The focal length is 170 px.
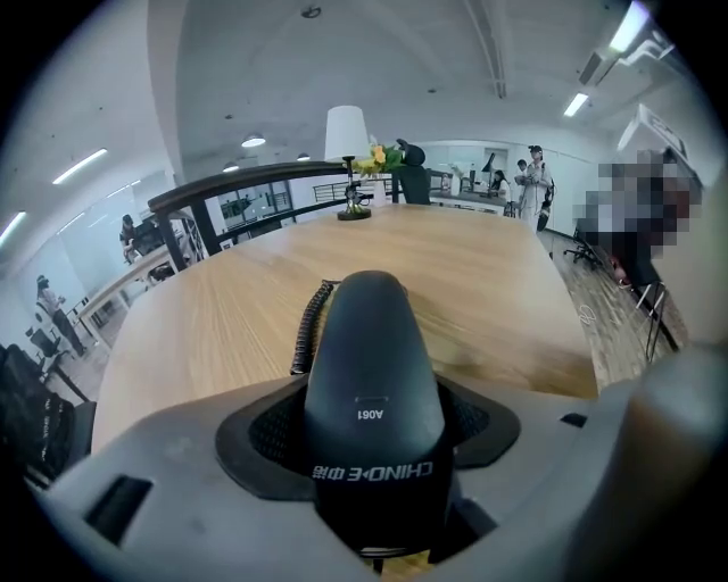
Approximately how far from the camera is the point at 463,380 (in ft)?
0.287

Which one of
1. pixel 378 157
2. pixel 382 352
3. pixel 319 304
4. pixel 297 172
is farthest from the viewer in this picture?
pixel 297 172

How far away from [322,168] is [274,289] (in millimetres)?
847

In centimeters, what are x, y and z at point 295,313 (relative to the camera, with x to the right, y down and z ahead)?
(-8.0, 2.6, 18.4)

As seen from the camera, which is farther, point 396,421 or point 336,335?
point 336,335

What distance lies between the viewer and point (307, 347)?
0.429 feet

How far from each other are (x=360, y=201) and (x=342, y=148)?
0.190 m

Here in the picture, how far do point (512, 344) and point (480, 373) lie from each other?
0.048 m

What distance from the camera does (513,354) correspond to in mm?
114

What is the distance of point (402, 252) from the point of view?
302mm

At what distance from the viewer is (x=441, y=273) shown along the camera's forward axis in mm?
231

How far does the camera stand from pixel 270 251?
1.233ft

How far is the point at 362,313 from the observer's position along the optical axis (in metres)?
0.107

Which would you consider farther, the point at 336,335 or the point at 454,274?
the point at 454,274

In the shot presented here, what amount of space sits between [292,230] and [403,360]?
580 millimetres

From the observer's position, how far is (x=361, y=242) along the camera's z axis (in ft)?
1.191

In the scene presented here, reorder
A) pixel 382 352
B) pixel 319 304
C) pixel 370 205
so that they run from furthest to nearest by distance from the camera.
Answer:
pixel 370 205, pixel 319 304, pixel 382 352

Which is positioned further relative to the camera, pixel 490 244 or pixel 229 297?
pixel 490 244

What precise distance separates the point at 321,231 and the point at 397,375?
47.9 centimetres

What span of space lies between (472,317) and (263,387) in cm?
18.3

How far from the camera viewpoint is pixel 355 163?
25.33 inches

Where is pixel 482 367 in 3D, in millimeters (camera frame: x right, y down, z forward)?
(90, 60, 111)

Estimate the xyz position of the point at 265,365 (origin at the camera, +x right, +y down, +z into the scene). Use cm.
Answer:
(-8.6, 6.5, 12.9)
